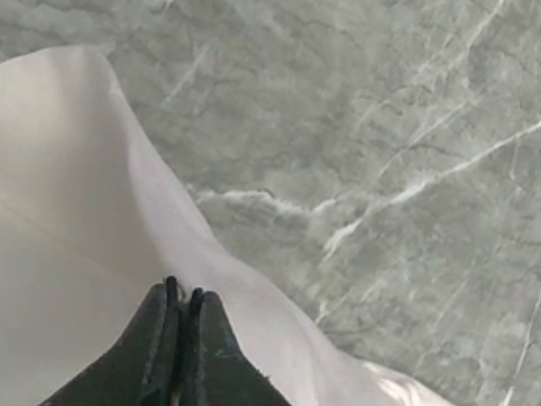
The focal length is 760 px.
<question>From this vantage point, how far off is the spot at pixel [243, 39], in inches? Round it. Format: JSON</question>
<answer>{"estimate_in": 11}</answer>
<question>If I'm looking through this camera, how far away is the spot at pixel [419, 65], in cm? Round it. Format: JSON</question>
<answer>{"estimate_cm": 33}</answer>
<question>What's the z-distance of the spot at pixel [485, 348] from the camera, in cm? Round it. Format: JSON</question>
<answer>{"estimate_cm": 37}</answer>
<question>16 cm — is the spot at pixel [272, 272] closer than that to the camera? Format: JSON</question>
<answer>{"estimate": false}</answer>
